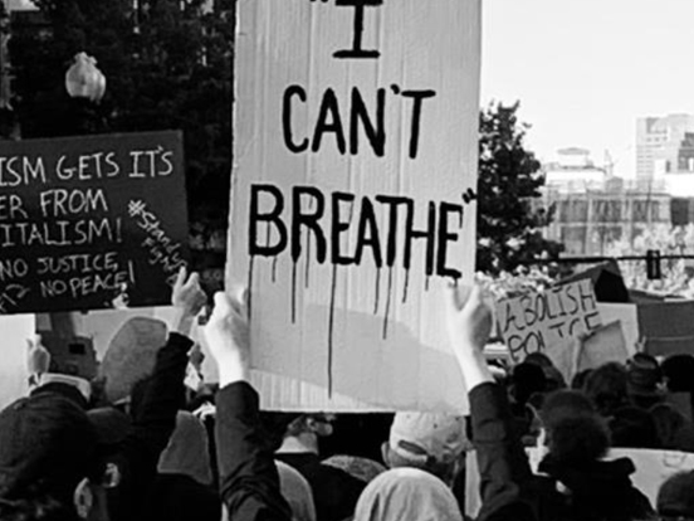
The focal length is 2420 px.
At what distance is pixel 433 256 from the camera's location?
19.9 feet

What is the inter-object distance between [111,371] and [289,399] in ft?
6.66

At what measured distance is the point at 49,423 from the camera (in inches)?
168

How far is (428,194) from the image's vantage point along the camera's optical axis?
614cm

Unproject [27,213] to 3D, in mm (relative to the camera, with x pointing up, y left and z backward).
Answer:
(201, 1366, -10339)

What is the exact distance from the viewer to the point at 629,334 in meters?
18.5

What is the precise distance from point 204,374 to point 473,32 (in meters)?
4.02

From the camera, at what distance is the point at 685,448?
9.52 m

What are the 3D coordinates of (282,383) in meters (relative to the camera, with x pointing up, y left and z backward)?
(-0.30, 0.16, -6.00)

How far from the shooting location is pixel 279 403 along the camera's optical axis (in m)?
6.03

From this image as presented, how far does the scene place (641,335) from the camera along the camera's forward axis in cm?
2053

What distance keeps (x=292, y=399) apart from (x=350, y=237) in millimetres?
433

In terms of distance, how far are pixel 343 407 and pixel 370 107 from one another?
2.57 ft

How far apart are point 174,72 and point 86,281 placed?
29248 mm

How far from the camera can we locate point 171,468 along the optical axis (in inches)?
303

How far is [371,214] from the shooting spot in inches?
241

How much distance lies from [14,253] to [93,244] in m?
0.35

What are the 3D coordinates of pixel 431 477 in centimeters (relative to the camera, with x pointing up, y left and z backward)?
(-43, -17, -474)
